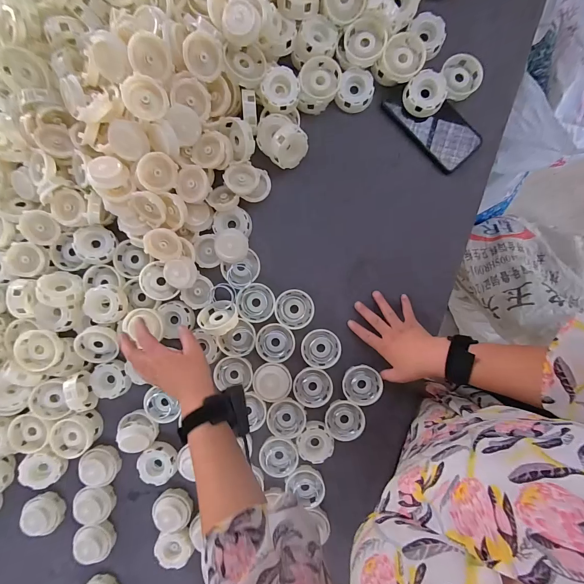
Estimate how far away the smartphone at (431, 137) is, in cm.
45.6
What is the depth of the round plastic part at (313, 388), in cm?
48.1
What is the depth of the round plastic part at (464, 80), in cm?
45.6
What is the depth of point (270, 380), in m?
0.459
